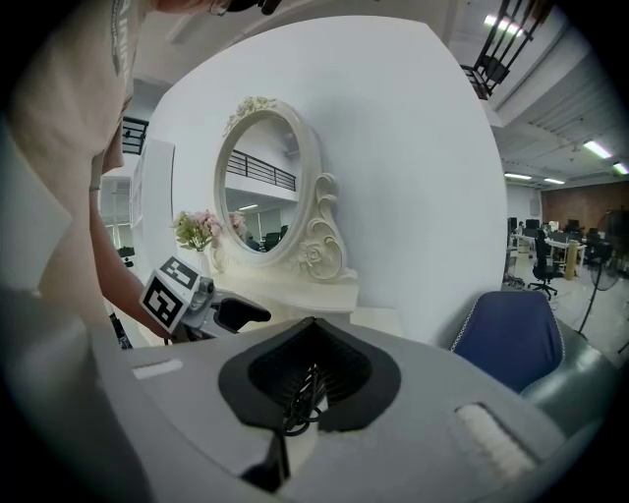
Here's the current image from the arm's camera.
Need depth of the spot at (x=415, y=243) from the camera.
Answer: approx. 38.0 centimetres
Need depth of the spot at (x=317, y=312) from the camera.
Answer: approx. 33.0 centimetres
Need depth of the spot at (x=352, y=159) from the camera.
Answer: approx. 39.5 centimetres
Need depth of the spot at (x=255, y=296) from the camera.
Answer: approx. 44.5 centimetres
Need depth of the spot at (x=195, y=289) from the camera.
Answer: approx. 17.1 centimetres
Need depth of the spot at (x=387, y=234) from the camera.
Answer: approx. 40.4 centimetres
